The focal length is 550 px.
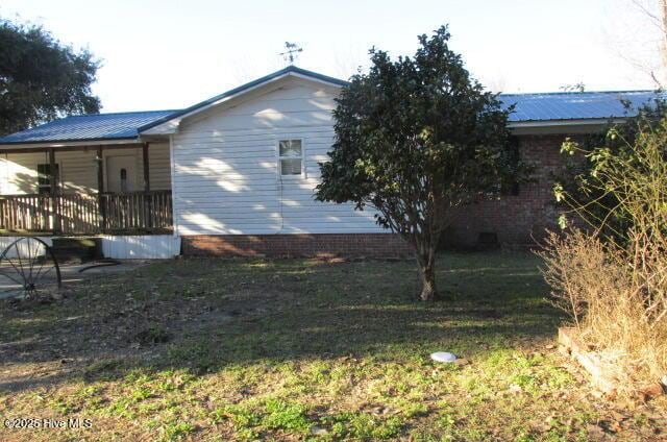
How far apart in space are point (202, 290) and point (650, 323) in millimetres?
6728

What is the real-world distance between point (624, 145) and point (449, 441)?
404cm

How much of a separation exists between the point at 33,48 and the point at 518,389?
27.1 meters

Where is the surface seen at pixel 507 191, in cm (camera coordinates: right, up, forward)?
(233, 40, 737)

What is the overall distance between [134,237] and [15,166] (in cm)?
672

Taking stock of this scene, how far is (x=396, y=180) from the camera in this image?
6.90 meters

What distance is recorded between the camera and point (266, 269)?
37.4ft

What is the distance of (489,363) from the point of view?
5066mm

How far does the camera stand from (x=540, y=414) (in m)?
3.92

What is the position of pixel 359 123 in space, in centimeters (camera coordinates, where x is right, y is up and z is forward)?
(33, 126, 712)

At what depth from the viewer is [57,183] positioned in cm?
1723

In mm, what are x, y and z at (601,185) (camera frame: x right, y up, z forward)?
(2833, 380, 5789)

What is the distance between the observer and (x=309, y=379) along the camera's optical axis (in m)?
4.71

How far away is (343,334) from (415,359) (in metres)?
1.17

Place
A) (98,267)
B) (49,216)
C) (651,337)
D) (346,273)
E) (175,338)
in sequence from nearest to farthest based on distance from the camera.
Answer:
(651,337) < (175,338) < (346,273) < (98,267) < (49,216)

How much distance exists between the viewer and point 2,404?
4.37 meters

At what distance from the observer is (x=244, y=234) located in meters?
13.5

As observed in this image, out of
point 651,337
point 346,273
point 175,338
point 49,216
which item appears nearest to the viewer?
point 651,337

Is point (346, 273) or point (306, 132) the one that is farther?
point (306, 132)

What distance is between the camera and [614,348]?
4.51 m

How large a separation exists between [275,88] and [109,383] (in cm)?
942

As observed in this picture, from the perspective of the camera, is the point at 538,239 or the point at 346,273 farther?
the point at 538,239
